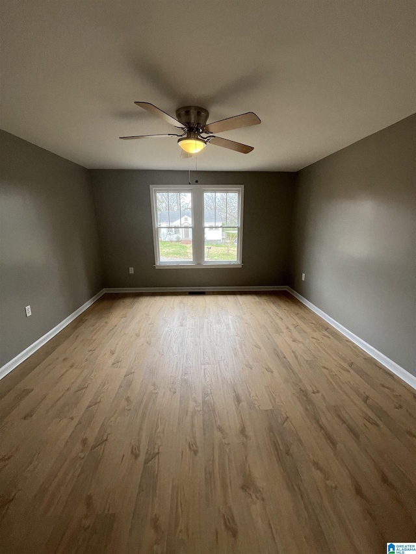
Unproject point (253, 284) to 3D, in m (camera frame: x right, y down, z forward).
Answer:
(0.97, 0.15, 4.90)

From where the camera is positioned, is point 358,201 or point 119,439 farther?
point 358,201

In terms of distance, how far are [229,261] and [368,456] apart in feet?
12.1

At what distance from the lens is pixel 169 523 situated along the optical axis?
1.14 m

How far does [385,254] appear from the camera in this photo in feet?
7.77

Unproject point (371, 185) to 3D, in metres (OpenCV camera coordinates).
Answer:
(1.78, -1.00, 2.52)

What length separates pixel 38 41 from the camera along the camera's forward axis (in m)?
1.17

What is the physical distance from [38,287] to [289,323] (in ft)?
10.9

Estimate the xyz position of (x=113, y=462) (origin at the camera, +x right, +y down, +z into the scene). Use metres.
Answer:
(-0.58, 1.15, 1.43)

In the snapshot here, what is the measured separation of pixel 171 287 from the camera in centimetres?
481

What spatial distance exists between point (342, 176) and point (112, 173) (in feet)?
12.2

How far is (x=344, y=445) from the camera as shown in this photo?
5.02 ft

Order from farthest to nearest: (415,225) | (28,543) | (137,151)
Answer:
1. (137,151)
2. (415,225)
3. (28,543)

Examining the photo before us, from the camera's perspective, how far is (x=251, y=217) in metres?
4.59

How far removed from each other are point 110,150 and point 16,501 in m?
3.35

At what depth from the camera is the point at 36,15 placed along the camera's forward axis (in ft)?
3.36

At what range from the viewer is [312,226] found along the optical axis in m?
3.81

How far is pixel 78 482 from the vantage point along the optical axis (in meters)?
1.32

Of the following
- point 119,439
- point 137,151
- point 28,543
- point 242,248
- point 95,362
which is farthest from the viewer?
point 242,248

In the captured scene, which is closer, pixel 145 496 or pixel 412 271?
pixel 145 496

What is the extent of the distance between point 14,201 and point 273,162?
3459 mm

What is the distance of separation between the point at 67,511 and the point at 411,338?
281cm
